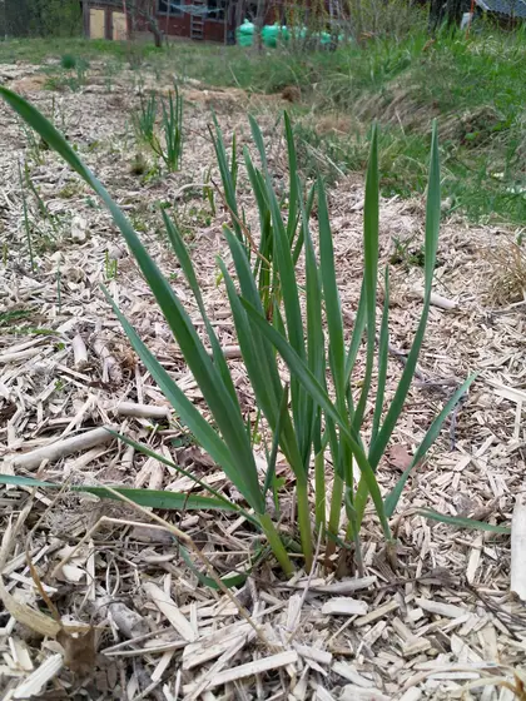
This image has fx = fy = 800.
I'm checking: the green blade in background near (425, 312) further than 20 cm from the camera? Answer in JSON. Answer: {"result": true}
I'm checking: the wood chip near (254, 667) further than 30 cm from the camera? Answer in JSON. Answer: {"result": true}
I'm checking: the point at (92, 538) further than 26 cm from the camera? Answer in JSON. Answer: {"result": true}
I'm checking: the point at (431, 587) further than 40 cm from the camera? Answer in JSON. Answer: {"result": true}
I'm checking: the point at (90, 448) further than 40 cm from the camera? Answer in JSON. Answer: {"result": true}
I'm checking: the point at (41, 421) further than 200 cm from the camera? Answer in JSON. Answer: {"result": false}
